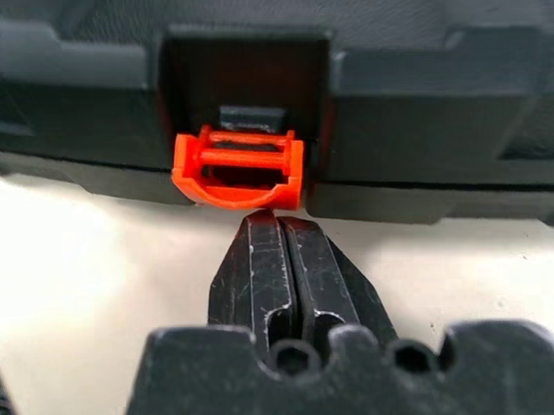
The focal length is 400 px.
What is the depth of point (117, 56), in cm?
7.4
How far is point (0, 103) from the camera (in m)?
0.085
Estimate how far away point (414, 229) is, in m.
0.114
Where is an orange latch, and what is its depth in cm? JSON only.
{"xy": [226, 170], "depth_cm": 8.5}
